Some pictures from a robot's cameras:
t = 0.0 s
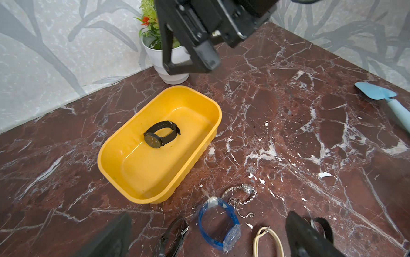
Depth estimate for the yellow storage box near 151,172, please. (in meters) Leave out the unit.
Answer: 0.339
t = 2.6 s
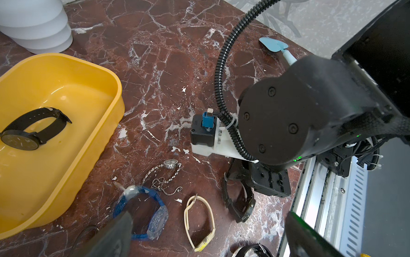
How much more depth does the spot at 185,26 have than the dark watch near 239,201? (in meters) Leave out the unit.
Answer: 0.196
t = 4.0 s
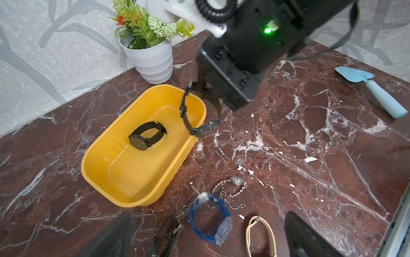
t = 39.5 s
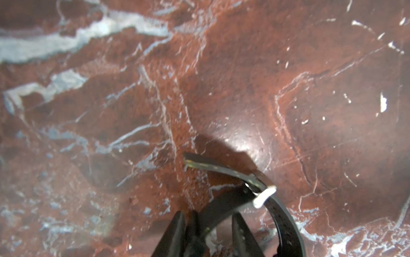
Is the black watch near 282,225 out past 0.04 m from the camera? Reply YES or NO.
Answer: YES
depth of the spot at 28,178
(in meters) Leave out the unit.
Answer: 0.084
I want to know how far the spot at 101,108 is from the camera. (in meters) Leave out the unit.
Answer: 0.080
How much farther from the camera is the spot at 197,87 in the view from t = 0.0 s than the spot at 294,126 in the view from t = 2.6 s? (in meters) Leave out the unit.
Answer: 0.389
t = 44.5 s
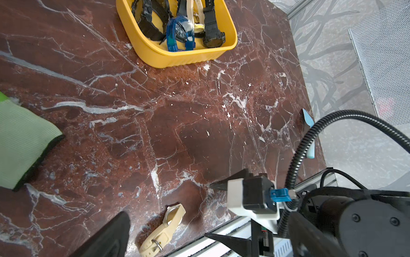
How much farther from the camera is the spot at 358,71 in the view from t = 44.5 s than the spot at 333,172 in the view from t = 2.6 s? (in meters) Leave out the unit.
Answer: 0.275
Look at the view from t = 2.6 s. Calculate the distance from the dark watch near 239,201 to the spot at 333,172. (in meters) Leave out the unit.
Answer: 0.228
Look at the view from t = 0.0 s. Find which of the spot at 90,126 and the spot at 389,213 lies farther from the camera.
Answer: spot at 90,126
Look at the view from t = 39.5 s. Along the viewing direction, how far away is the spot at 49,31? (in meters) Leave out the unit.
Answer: 0.071
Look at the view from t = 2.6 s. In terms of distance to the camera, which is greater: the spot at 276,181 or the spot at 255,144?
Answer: spot at 276,181
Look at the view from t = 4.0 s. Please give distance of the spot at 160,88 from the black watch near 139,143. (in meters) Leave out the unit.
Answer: 0.132
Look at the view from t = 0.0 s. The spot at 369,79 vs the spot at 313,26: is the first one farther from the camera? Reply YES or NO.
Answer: NO
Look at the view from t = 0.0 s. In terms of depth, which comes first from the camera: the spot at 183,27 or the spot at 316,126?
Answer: spot at 183,27
